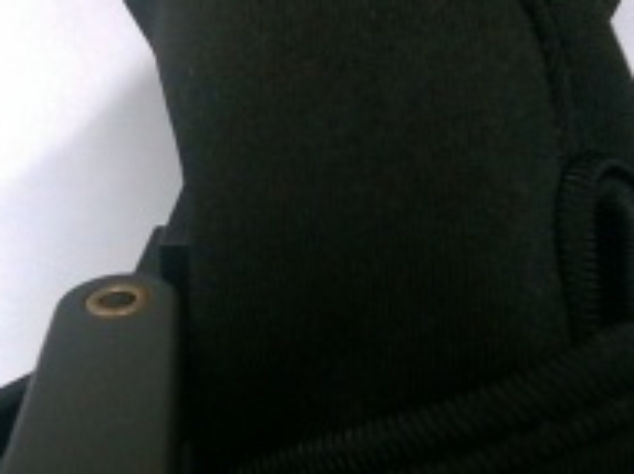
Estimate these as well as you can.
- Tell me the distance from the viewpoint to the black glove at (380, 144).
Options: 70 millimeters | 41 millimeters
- 70 millimeters
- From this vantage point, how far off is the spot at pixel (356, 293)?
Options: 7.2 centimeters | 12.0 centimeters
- 7.2 centimeters
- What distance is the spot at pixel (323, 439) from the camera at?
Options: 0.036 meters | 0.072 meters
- 0.072 meters
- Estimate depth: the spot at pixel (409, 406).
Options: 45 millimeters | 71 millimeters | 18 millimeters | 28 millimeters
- 71 millimeters
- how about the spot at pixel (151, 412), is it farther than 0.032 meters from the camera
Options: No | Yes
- Yes
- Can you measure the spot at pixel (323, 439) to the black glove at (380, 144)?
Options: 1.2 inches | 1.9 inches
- 1.2 inches
